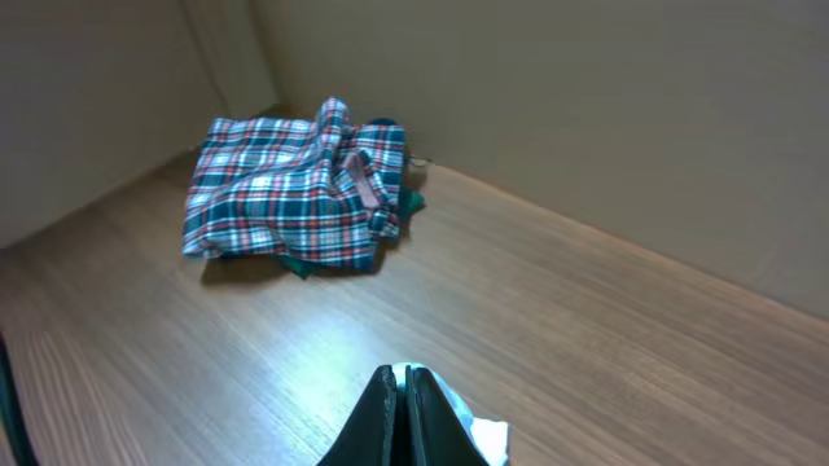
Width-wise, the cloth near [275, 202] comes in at 27 cm.
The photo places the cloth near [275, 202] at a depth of 48 cm.
